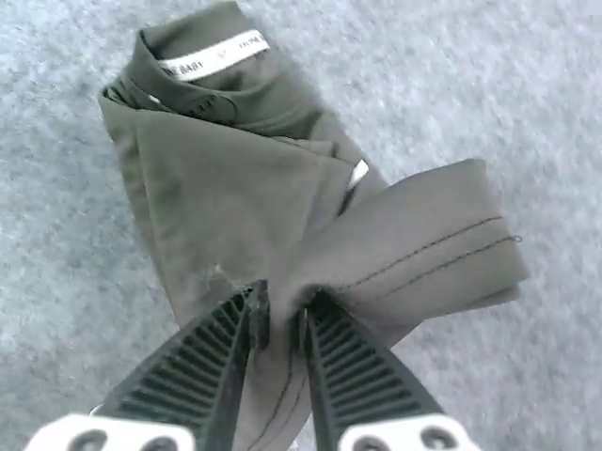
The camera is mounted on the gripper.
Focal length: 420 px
The point at column 488, row 99 or the point at column 220, row 352: which one is nearer the camera?
Answer:
The nearer one is the point at column 220, row 352.
Does the point at column 15, row 177 fall at a range of less than 46 centimetres from the camera?
Answer:
Yep.
What's the range from the camera to the point at column 106, row 266? No need to be exact.
Answer:
I'd estimate 23 centimetres.
how far away is the point at column 174, row 267 from the camera in this shot
No need to be exact.
Answer:
21 centimetres.
